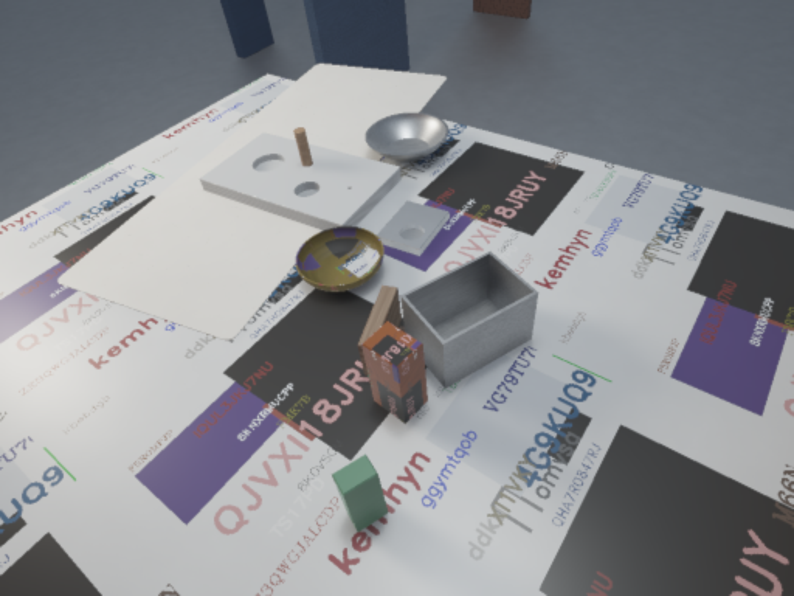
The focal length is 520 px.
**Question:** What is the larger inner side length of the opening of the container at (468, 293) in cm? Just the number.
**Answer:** 7.7

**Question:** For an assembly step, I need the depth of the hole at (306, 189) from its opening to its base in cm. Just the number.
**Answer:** 1.1

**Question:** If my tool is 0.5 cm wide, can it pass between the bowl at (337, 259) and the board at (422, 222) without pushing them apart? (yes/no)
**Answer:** Yes

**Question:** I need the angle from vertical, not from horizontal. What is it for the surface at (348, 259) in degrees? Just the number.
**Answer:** 89

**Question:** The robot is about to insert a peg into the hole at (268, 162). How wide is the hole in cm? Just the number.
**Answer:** 3.8

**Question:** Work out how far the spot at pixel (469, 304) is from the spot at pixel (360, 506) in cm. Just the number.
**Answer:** 19.3

